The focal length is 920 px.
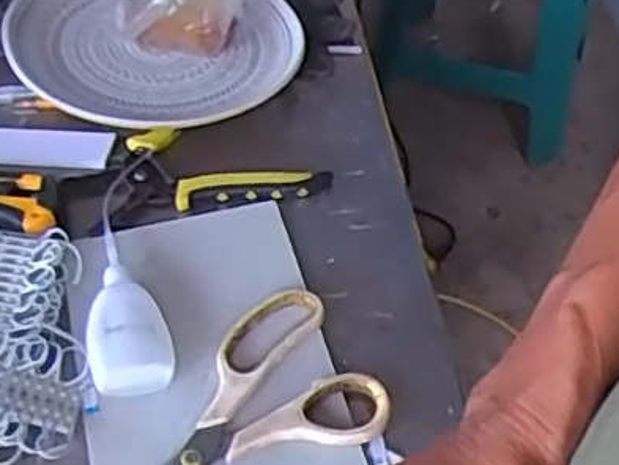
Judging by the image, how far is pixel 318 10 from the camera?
28.76 inches

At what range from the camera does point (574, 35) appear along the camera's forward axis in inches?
64.74

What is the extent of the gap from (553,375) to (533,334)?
0.026 meters

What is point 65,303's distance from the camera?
53.7 cm

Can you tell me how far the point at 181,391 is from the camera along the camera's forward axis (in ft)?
1.684

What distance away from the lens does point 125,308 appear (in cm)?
50.8

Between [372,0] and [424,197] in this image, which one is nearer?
[424,197]

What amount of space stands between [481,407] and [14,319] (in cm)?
29.1

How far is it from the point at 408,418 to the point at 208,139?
231 millimetres

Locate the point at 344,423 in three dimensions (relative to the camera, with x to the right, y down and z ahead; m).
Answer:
(0.019, 0.104, 0.500)

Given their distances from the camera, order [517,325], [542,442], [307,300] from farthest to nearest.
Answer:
[517,325] → [307,300] → [542,442]

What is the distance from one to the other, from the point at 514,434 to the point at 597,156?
1.614 metres

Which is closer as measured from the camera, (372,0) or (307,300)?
(307,300)

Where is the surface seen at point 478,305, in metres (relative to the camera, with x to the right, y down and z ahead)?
(0.268, 0.115, 1.455)

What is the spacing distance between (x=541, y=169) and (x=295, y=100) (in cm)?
106.4

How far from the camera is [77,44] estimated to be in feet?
2.188

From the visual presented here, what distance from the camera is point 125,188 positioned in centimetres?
60.4

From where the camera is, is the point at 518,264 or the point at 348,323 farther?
the point at 518,264

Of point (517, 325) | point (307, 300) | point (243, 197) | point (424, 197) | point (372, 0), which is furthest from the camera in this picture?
point (372, 0)

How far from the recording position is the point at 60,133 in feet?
2.094

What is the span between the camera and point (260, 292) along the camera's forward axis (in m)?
0.554

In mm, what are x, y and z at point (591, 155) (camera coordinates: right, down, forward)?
(565, -154, 1823)

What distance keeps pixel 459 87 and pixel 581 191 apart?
290mm
